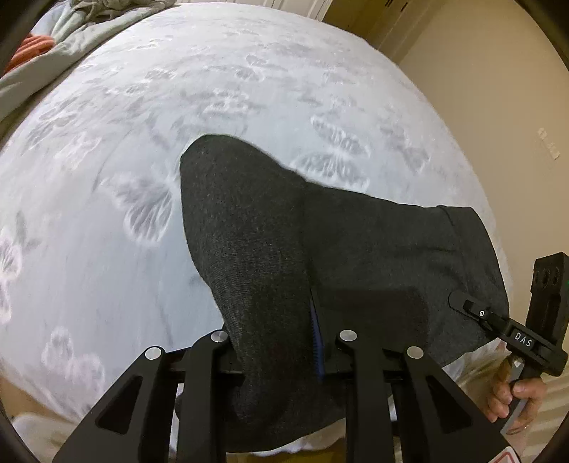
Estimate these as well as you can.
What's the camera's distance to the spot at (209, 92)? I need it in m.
0.273

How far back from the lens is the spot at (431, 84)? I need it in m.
1.612

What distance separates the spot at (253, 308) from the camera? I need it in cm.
8.6

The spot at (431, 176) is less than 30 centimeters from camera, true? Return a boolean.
False

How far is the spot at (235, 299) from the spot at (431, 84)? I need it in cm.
277.1

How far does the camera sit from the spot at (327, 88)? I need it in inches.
15.0

